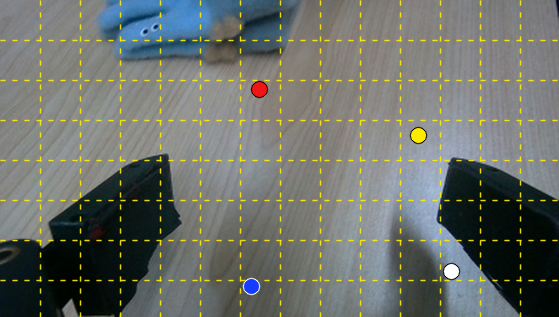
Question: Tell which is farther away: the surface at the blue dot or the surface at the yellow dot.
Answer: The surface at the yellow dot is farther.

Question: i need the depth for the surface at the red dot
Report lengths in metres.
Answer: Maybe 0.151 metres.

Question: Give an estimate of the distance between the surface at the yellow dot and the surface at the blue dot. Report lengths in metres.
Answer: That's roughly 0.096 metres.

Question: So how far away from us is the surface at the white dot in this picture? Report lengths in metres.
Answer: Maybe 0.101 metres.

